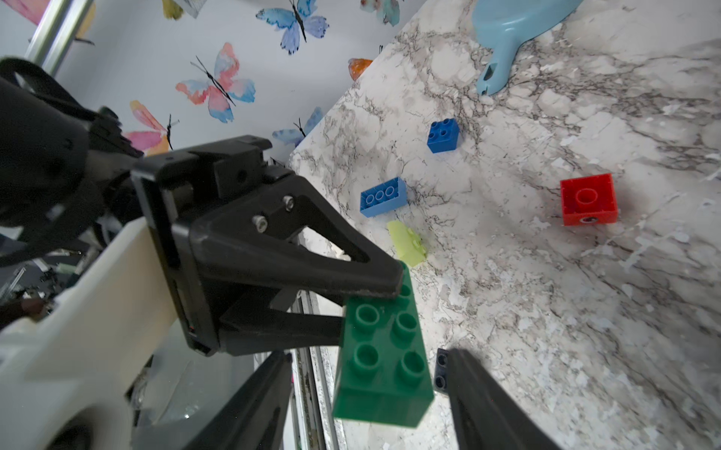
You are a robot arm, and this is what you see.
Which of the blue square brick seen at (444, 130) or the long green lego brick seen at (384, 389) sits with a smaller gap to the image's upper border?
the blue square brick
If the camera faces along -z, as in OpenGL, which would have the smaller z coordinate, the blue square brick seen at (444, 130) or the long green lego brick seen at (384, 389)?
the blue square brick
Should a hand pushing the blue square brick seen at (444, 130) toward the gripper rest on its left side, camera's view?
no
If this picture were rotated 90 degrees counterclockwise, which of the long green lego brick seen at (384, 389) or the blue square brick seen at (444, 130) would be further left?
the blue square brick
